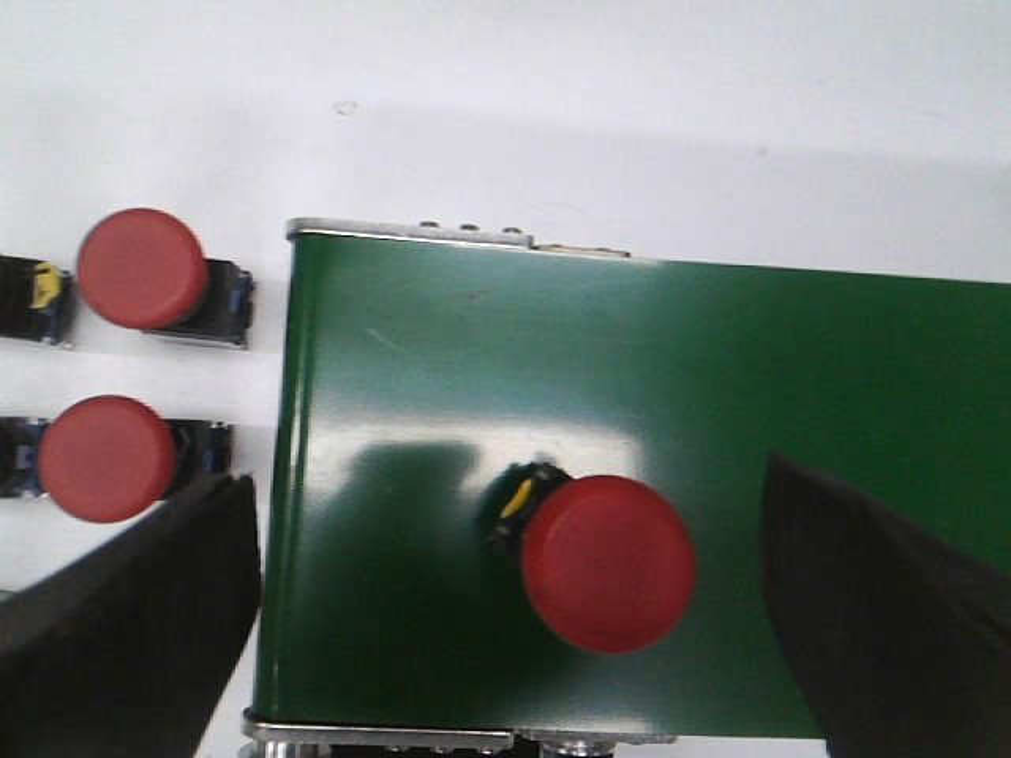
Operator: How wide must the gripper open to fit around the red button @ [608, 556]?
Robot: about 3.9 centimetres
